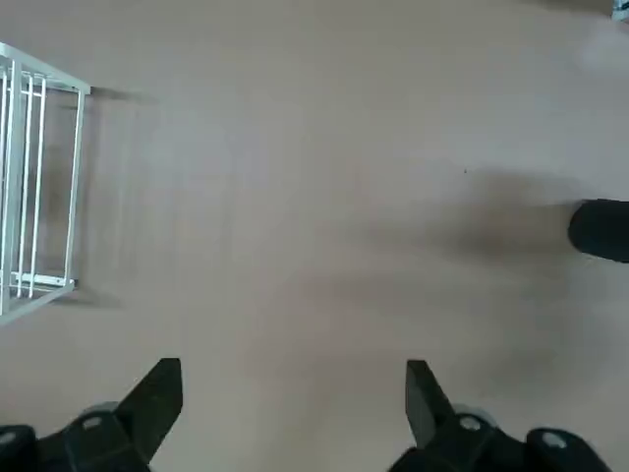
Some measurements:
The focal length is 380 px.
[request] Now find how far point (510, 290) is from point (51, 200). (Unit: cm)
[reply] Best guess: 76.1 cm.
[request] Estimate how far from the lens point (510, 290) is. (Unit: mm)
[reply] About 656 mm from the camera.
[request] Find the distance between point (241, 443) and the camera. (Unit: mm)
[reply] Roughly 662 mm from the viewpoint.
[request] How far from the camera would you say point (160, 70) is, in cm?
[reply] Around 56.8 cm.
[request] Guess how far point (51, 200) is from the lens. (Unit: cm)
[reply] 58.2 cm from the camera.
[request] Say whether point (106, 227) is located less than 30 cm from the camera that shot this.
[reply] No
